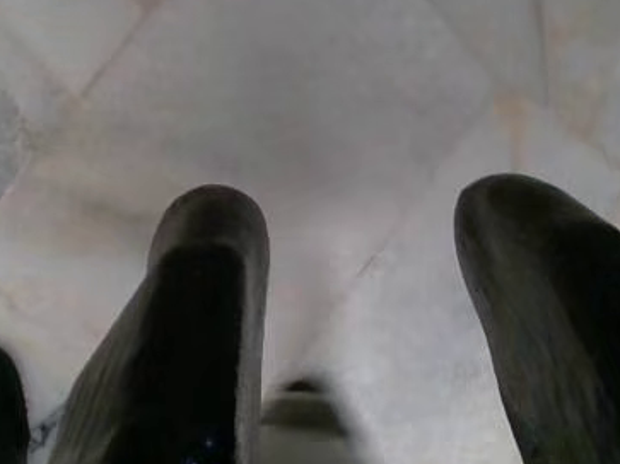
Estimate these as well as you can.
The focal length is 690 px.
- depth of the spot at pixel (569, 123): 651 mm
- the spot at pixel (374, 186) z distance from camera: 643 mm
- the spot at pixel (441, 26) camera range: 655 mm
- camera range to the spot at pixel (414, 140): 647 mm
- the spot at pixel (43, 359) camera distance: 630 mm
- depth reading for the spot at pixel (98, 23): 654 mm
